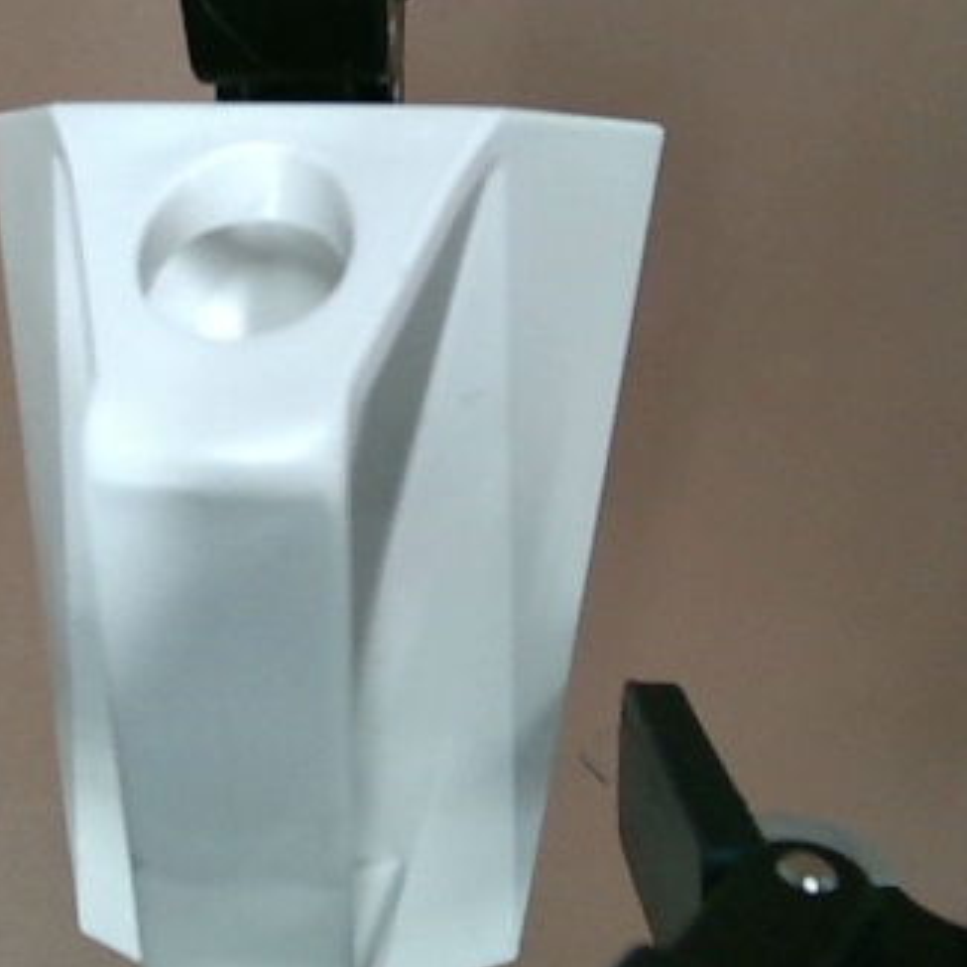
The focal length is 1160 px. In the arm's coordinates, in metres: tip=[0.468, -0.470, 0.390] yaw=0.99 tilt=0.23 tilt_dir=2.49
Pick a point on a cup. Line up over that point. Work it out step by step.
Cup: pixel (302, 578)
Where the gripper would land: (294, 755)
Offset right in the picture ~ 0.004 m
Offset up in the picture ~ 0.030 m
Picture right, in the arm's axes = (cos(yaw), sin(yaw)) = (cos(0.99), sin(0.99)) = (0.549, 0.836)
Picture up, in the arm's axes = (-sin(yaw), cos(yaw)) = (-0.836, 0.549)
Move = offset right * picture right + offset up * picture up = 0.004 * (0.549, 0.836) + 0.030 * (-0.836, 0.549) = (-0.023, 0.020) m
Goal = tip + move = (0.468, -0.470) + (-0.023, 0.020) = (0.445, -0.450) m
Distance to move = sqrt((-0.023)**2 + 0.020**2) = 0.030 m
Lined up to begin with (within 0.02 m)? 0.030 >= 0.02, so no
